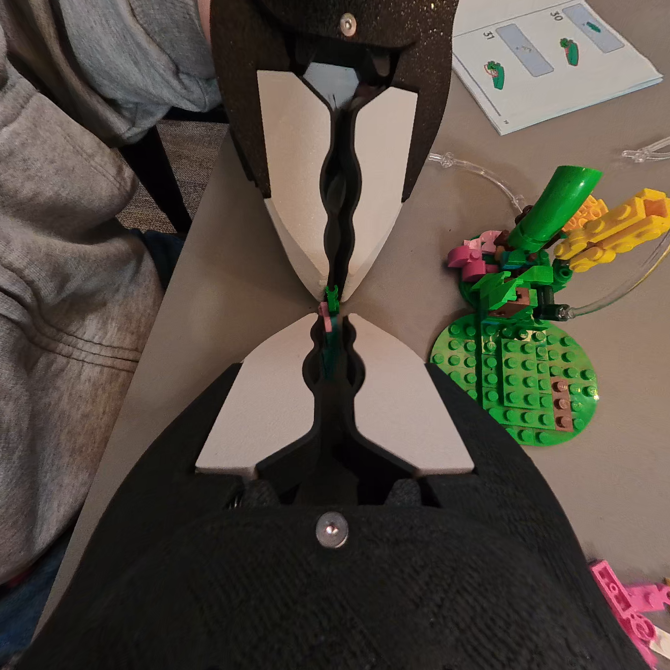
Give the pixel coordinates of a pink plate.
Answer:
[326, 321]

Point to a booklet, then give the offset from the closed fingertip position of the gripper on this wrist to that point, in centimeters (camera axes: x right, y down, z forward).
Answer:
(551, 61), offset (15.6, -18.8, 5.7)

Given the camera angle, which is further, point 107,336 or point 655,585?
point 107,336

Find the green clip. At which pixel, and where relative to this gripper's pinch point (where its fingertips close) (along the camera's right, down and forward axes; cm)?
(332,299), offset (-0.1, -0.9, -0.7)

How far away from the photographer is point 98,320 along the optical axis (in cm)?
19.0

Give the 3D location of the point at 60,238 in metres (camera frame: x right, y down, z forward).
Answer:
(-0.153, -0.054, 0.157)

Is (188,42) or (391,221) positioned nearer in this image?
(391,221)

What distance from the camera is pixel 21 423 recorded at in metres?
0.134

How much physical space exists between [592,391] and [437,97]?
0.489 feet

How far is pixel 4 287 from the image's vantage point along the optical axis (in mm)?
114

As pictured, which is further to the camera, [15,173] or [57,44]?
[57,44]

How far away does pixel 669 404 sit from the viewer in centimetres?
13.7

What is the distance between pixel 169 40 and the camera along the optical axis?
6.38 inches

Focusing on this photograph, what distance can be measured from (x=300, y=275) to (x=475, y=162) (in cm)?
14.0

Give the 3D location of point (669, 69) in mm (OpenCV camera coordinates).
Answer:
(235, -186, 197)

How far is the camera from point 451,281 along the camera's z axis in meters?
0.157

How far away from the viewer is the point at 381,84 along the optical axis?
0.116 m

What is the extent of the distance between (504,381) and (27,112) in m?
0.262

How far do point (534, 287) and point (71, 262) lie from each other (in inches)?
9.10

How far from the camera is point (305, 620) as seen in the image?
4.0 cm
